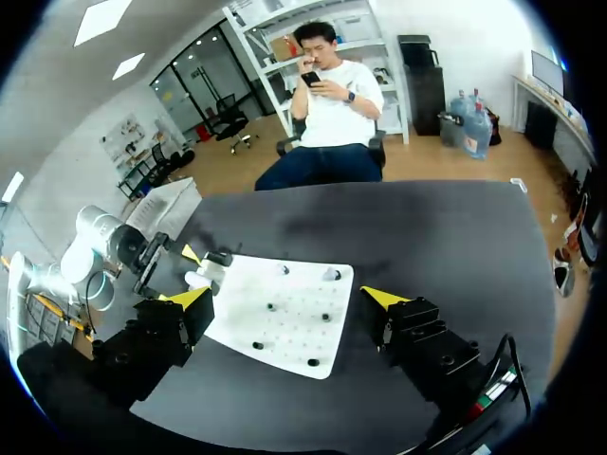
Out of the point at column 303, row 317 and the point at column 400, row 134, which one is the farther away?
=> The point at column 400, row 134
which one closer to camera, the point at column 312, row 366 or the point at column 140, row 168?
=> The point at column 312, row 366
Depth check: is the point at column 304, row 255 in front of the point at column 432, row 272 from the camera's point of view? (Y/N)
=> N
